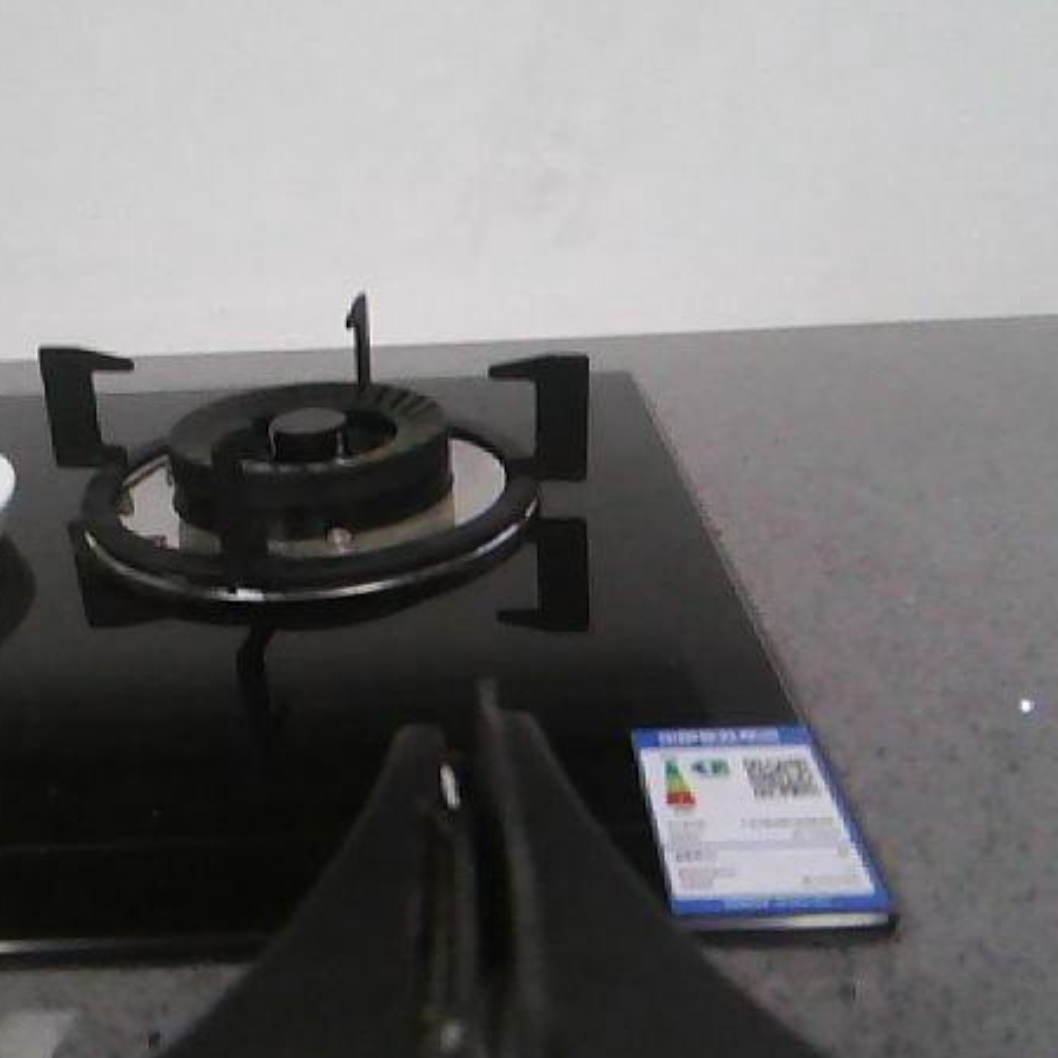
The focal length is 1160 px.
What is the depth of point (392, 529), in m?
0.42
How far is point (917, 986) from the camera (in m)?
0.23
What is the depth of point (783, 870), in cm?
25.6
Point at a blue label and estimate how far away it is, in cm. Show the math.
Location: (752, 821)
Edges: (654, 832), (859, 825)
Size in the image = sqrt((859 - 654)^2 + (832 - 825)^2) = 205 px
Actual size: about 4.7 cm
Distance = focal length * actual size / size in the image = 1160 * 4.7 / 205 = 26.6 cm
